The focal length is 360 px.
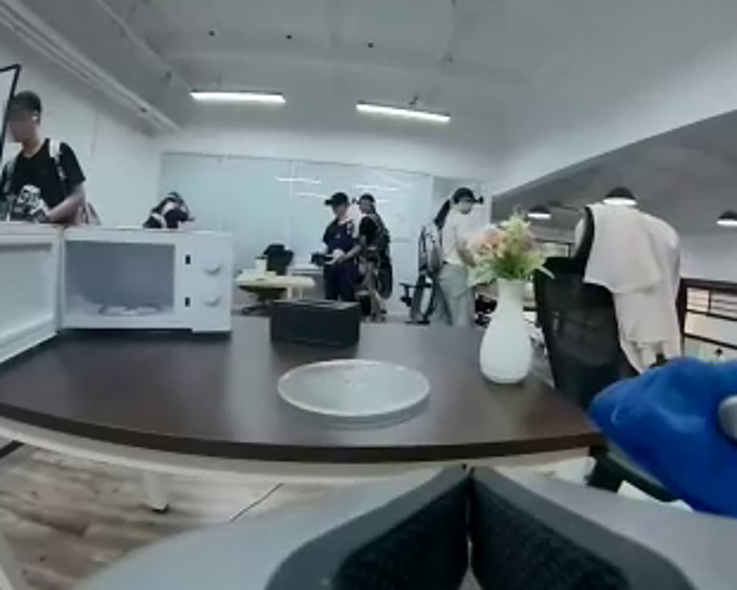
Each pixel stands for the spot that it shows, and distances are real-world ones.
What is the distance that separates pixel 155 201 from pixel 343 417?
6.31 m

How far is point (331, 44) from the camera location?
4.38 metres

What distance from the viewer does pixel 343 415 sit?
505 millimetres

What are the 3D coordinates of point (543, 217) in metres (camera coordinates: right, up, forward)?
(2.955, 1.359, 5.578)

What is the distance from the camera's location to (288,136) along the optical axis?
5.77m

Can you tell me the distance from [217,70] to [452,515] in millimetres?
6629

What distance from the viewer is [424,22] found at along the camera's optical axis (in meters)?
3.68

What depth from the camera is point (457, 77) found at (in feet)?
15.67

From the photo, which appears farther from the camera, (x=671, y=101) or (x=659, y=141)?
(x=659, y=141)

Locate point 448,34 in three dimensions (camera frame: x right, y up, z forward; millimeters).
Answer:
(828, 3260, 3816)

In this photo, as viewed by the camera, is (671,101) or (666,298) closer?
(666,298)

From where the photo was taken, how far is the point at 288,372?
27.55 inches

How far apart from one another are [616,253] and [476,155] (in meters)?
5.70

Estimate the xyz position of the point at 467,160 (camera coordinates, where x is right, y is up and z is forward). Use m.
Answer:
(1.625, 2.344, 5.797)

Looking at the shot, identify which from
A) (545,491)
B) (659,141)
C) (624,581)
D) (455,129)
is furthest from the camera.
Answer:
(455,129)

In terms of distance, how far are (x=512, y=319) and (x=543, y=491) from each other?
24.14 inches

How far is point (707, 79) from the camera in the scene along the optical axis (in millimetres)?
1671

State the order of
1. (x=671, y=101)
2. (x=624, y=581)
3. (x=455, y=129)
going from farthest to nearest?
(x=455, y=129), (x=671, y=101), (x=624, y=581)

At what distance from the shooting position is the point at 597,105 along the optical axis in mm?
3030

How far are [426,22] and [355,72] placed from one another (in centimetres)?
161.4

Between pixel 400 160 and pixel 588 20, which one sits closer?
pixel 588 20

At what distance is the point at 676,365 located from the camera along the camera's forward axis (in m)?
0.16

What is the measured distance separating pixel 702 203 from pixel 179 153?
26.074 ft
